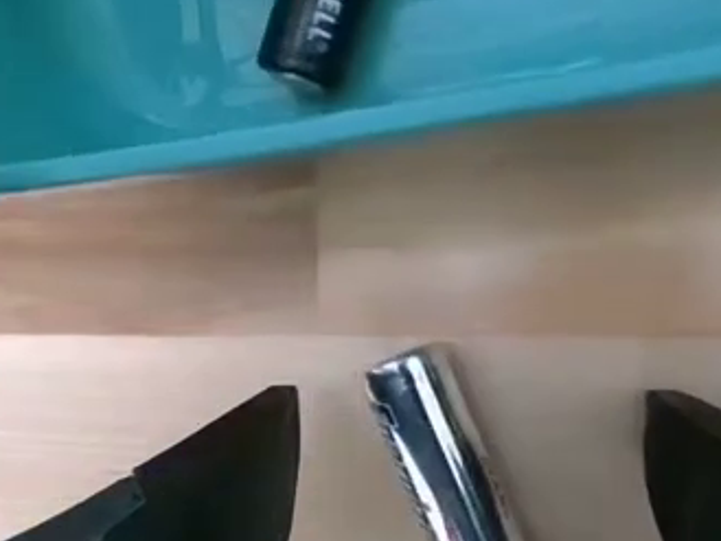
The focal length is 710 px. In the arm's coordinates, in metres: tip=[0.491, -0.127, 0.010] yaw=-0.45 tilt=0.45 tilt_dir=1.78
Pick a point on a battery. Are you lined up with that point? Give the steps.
Battery: pixel (415, 390)
Going straight down, the gripper lands at: (471, 415)
Offset right in the picture ≈ -0.008 m
Offset up in the picture ≈ 0.004 m
Picture right, in the arm's axes = (cos(yaw), sin(yaw)) = (cos(-0.45), sin(-0.45)) = (0.900, -0.435)
Picture up, in the arm's axes = (-sin(yaw), cos(yaw)) = (0.435, 0.900)
Move = offset right × picture right + offset up × picture up = -0.008 × (0.900, -0.435) + 0.004 × (0.435, 0.900) = (-0.005, 0.007) m
New position = tip + move = (0.491, -0.127) + (-0.005, 0.007) = (0.486, -0.120) m
Distance to move = √((-0.005)² + 0.007²) = 0.009 m
Lined up (within 0.02 m)? 0.009 < 0.02, so yes
